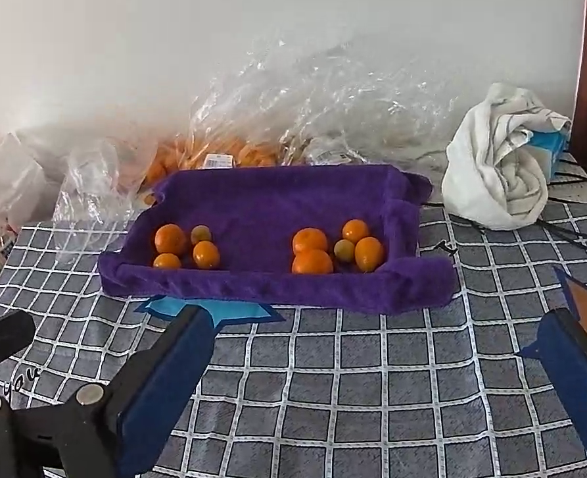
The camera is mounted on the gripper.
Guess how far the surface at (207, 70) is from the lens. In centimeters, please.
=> 63.7 centimeters
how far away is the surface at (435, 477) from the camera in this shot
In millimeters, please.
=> 252 millimeters
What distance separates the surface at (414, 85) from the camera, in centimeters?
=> 51.3 centimeters
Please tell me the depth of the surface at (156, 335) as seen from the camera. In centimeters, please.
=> 41.3 centimeters
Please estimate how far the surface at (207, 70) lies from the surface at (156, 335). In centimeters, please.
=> 44.3 centimeters
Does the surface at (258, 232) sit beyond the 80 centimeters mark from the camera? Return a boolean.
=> false
